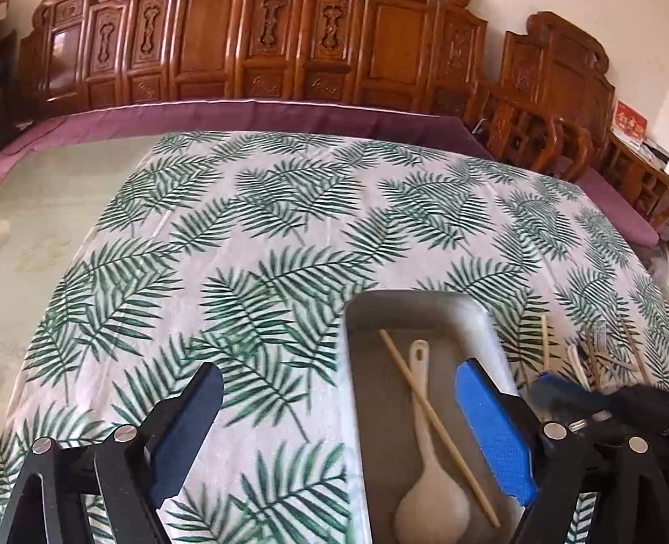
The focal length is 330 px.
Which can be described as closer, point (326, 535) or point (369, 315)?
point (326, 535)

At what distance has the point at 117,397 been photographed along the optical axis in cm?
21.0

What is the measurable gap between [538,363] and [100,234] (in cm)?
52.2

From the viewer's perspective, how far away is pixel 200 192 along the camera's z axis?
412mm

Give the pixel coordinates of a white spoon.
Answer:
[430,480]

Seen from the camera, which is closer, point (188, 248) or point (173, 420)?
point (173, 420)

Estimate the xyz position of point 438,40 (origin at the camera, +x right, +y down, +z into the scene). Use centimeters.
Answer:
(38.4, -87.2, 97.5)

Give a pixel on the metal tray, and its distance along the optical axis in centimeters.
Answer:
[366, 394], 24.5 centimeters

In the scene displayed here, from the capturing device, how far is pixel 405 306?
26.7 cm

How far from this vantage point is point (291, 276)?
327mm

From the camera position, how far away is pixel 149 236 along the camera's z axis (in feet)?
1.12

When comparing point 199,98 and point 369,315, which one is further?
point 199,98

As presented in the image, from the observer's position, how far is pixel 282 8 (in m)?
0.90

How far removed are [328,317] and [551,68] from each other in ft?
4.91

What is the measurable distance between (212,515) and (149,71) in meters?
1.39

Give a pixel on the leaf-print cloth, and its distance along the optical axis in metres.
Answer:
(245, 243), 0.353 metres

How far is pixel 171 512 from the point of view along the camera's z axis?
0.16m

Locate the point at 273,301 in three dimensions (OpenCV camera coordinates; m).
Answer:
(-0.056, 0.027, 0.301)

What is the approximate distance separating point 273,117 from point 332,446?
939 mm

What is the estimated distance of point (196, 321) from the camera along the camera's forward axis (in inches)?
10.83
